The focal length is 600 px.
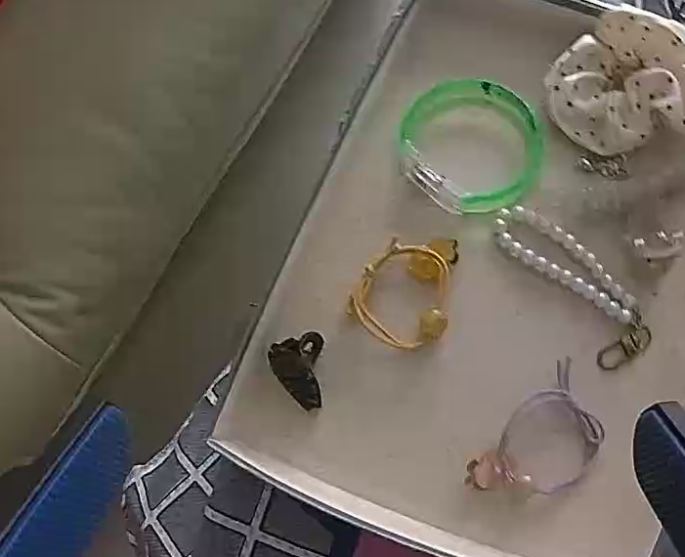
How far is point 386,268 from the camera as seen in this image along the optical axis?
0.308 m

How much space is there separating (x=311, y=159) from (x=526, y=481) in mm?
518

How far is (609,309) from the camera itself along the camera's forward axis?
0.915ft

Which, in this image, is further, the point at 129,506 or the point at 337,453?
the point at 129,506

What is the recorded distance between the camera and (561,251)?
11.48 inches

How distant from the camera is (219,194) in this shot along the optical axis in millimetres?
567

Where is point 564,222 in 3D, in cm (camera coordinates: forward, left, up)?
(29.6, -11.4, 2.8)

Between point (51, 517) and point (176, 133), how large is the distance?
456mm

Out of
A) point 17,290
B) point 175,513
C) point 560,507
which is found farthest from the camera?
point 17,290

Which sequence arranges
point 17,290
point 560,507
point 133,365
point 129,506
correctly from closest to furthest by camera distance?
point 560,507, point 129,506, point 17,290, point 133,365

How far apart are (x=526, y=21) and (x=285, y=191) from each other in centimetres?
40.5

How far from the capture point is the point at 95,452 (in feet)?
0.332

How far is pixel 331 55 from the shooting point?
2.109ft

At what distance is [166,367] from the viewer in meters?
0.609

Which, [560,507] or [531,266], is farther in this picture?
[531,266]

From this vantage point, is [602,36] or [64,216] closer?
[602,36]

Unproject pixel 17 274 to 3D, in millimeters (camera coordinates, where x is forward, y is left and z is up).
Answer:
(463, 279, -1)

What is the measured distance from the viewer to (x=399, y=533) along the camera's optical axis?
0.826 feet

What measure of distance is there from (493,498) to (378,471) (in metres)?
0.057

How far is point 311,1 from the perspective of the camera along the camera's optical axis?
558mm

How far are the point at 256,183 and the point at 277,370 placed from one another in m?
0.367

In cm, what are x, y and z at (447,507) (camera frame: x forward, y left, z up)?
(27.4, -4.9, -11.1)

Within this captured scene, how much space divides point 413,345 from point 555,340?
0.070 meters
